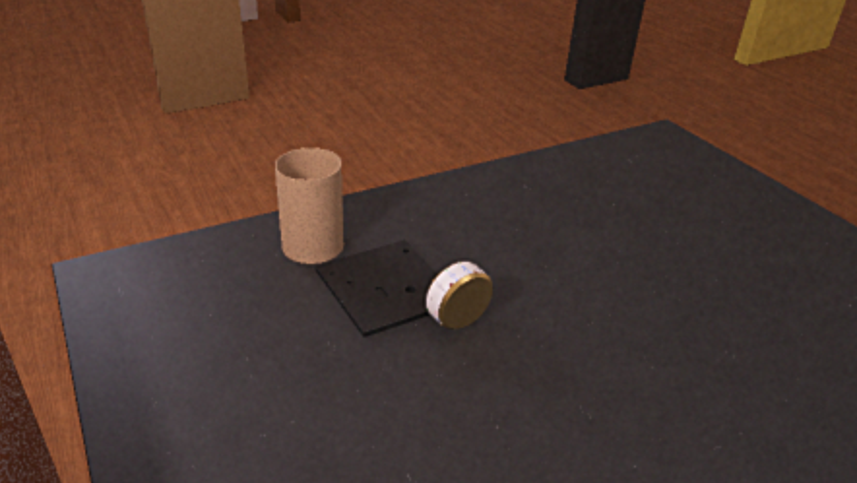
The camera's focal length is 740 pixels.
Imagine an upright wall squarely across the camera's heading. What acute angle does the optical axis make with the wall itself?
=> Approx. 55 degrees
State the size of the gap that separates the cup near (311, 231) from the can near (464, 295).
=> Approx. 19 centimeters
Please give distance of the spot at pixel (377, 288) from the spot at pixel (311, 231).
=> Approx. 12 centimeters
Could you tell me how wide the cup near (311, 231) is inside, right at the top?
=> Approx. 9 centimeters
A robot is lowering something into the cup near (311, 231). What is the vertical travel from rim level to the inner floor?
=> Approx. 13 centimeters
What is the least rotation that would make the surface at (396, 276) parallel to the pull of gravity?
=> Approx. 90 degrees
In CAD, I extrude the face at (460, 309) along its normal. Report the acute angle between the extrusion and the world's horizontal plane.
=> Approx. 0 degrees
